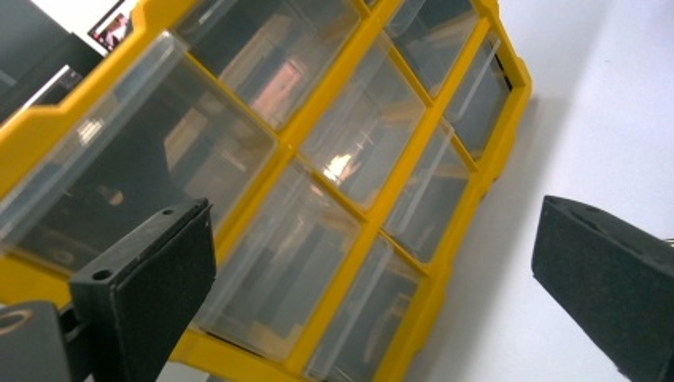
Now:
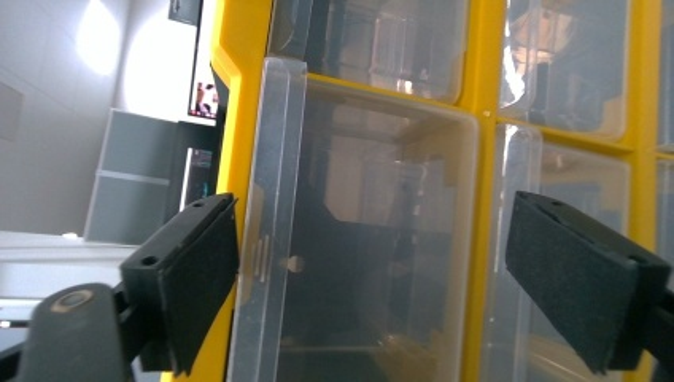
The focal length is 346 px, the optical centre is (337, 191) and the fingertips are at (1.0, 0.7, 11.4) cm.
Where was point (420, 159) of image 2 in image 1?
[239, 161]
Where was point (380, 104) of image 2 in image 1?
[238, 111]
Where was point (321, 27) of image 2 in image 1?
[219, 35]
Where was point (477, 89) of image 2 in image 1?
[292, 131]
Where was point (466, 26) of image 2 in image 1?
[308, 95]
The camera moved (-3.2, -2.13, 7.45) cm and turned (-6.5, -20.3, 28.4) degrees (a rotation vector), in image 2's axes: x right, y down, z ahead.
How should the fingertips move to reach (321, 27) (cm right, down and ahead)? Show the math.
Match in image 1: (219, 35)
Lens distortion: small
Corrected for the turn = (219, 35) rotated by (6.5, 20.3, -28.4) degrees = (273, 47)
Parallax in x = 273 - 321 = -48 px
Pixels from centre = 273 - 337 = -64 px
Depth = (focal length * move right - pixels from centre * move ahead) / parallax = (346 * (-3.2) - (-64) * 7.45) / (-48) = (-1107.2 - (-476.8)) / (-48) = -630.4 / (-48) = 13.1 cm
Right of the camera = (x - centre x) * depth / focal length = (321 - 337) * 13.1 / 346 = -0.6 cm
Down from the camera = (y - centre y) * depth / focal length = (27 - 191) * 13.1 / 346 = -6.2 cm
Offset = (right, down, depth) - fingertips = (-0.6, -6.2, 13.1) - (1.0, 0.7, 11.4) = (-1.6, -6.9, 1.7) cm
Between the fingers? no
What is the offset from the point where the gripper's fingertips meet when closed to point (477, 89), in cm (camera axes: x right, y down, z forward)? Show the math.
Match in image 1: (292, 131)
Lens distortion: small
Corrected for the turn = (292, 131) rotated by (6.5, 20.3, -28.4) degrees = (377, 90)
Parallax in x = 377 - 477 = -100 px
Pixels from centre = 377 - 337 = 40 px
Depth = (focal length * move right - pixels from centre * move ahead) / parallax = (346 * (-3.2) - 40 * 7.45) / (-100) = (-1107.2 - 298) / (-100) = -1405.2 / (-100) = 14.1 cm
Right of the camera = (x - centre x) * depth / focal length = (477 - 337) * 14.1 / 346 = 5.7 cm
Down from the camera = (y - centre y) * depth / focal length = (89 - 191) * 14.1 / 346 = -4.2 cm
Offset = (right, down, depth) - fingertips = (5.7, -4.2, 14.1) - (1.0, 0.7, 11.4) = (4.7, -4.9, 2.7) cm
Between the fingers? no
